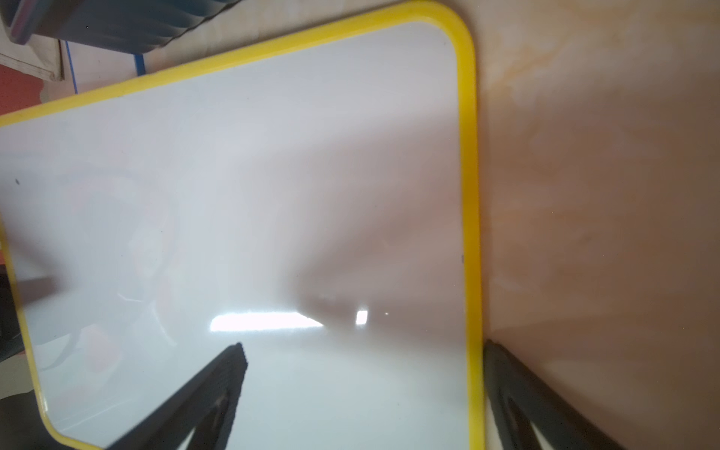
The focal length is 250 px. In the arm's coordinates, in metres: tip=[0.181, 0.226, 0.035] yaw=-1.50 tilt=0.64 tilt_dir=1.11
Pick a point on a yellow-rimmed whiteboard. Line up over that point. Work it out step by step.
Yellow-rimmed whiteboard: at (243, 195)
Going straight down, the gripper lands at: (391, 329)
Gap right in the picture ~ -0.066 m
Gap up in the picture ~ 0.057 m
Picture right, in the arm's axes = (cos(yaw), sin(yaw)) = (cos(-1.50), sin(-1.50)) = (0.071, -0.997)
Picture up, in the arm's axes = (-sin(yaw), cos(yaw)) = (0.997, 0.071)
Move = gap right * picture right + gap up * picture up = -0.066 * (0.071, -0.997) + 0.057 * (0.997, 0.071) = (0.052, 0.070) m
Target = tip + move = (0.181, 0.226) + (0.052, 0.070) = (0.233, 0.296) m
Length of the move = sqrt(0.052**2 + 0.070**2) = 0.087 m
Lined up before moving (within 0.02 m)? 0.087 >= 0.02, so no
